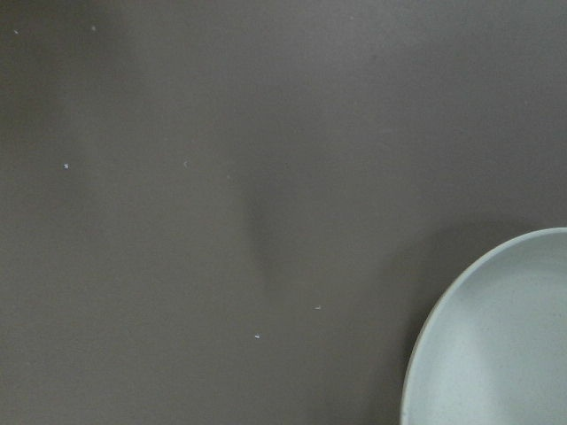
Let me know whether point column 52, row 31 is farther from the camera than 30 centimeters. Format: JSON
Answer:
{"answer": false}
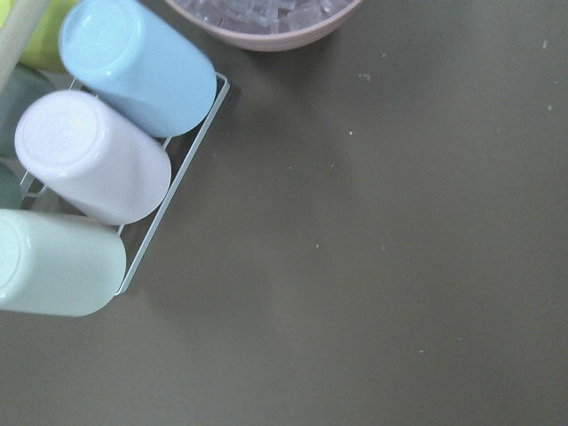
Let me know whether point column 448, row 156 is farther from the camera than 70 centimeters. Format: JSON
Answer:
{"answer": false}
